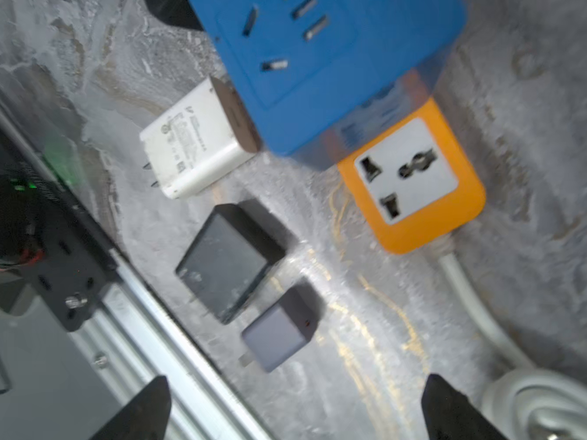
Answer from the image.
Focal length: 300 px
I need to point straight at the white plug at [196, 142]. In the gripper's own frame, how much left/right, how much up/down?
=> 6.2 centimetres left, 5.3 centimetres up
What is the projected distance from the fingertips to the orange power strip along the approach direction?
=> 6.3 centimetres
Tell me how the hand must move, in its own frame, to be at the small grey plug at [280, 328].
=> 1.3 centimetres left, 3.2 centimetres down, 6.1 centimetres forward
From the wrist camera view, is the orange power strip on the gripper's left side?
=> No
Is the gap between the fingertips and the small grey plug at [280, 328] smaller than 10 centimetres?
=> Yes
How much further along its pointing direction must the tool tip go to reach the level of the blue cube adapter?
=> 3.0 centimetres
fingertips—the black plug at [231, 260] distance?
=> 9.1 centimetres
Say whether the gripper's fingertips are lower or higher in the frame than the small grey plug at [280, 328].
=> Lower
